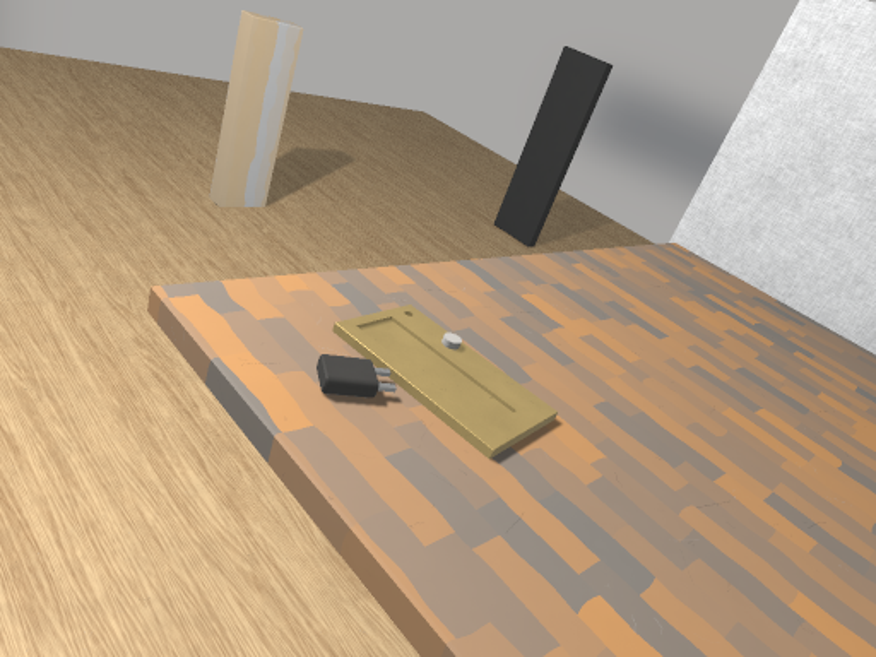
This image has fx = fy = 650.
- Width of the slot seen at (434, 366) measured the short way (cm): 5 centimetres
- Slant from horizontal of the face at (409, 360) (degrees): 6°
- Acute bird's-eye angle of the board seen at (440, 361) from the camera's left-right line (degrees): 41°
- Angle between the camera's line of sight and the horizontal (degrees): 27°
